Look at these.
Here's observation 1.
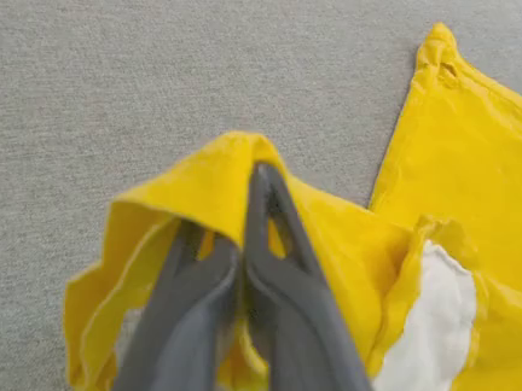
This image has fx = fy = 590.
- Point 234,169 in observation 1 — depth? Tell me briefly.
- The depth is 9.6 cm.
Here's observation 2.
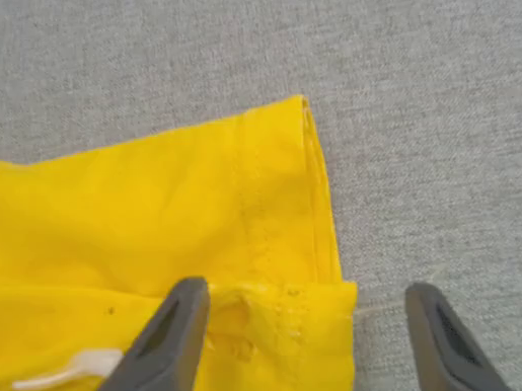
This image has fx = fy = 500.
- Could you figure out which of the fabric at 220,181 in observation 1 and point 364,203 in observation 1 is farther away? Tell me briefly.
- Point 364,203 in observation 1 sits farther back.
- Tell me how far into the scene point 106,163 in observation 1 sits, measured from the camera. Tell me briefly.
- 23.6 cm or so.
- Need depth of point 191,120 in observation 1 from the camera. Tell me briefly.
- I'd say 26.8 cm.
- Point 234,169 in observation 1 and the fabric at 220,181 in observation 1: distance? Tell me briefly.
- The distance is about 0.4 cm.
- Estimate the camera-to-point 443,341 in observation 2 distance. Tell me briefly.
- The depth is 8.3 cm.
